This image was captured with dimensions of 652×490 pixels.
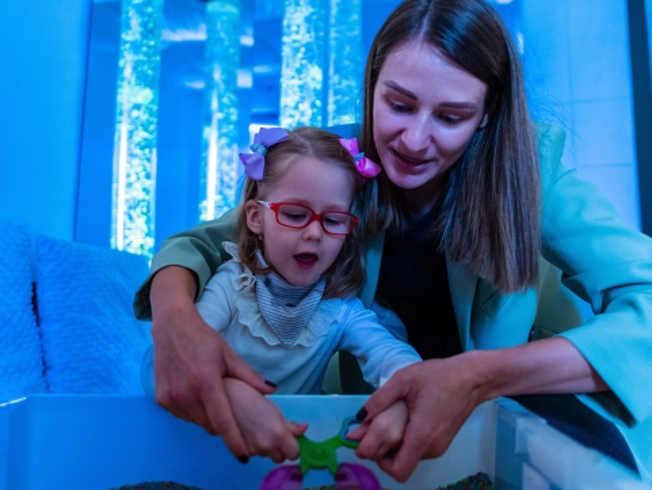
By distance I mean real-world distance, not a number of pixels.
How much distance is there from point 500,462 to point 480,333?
359 millimetres

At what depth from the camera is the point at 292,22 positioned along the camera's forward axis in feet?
8.76

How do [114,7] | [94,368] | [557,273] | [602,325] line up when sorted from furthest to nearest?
[114,7] > [94,368] > [557,273] > [602,325]

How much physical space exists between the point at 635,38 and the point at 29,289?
2.88m

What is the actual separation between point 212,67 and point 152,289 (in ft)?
6.18

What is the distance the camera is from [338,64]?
2685mm

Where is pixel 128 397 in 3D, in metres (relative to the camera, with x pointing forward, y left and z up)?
(0.81, 0.24, -0.18)

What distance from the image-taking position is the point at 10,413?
744mm

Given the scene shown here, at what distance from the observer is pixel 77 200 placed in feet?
7.12

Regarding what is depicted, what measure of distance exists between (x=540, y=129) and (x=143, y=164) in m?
1.76

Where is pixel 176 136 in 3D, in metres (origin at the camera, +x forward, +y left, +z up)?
(2.64, 0.58, 0.42)

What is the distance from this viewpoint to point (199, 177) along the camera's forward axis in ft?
8.72

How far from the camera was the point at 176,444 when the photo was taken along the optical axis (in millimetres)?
813

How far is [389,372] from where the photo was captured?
96 centimetres

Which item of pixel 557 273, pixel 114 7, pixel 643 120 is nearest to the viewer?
pixel 557 273

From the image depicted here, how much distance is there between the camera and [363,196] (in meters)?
1.11

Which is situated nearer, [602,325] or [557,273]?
[602,325]

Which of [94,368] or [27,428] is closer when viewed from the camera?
[27,428]

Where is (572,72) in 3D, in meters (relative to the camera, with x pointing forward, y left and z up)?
(2.93, -1.06, 0.74)

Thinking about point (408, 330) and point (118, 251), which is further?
point (118, 251)

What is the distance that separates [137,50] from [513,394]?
220cm

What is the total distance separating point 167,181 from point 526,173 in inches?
73.6

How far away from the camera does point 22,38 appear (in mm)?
1686
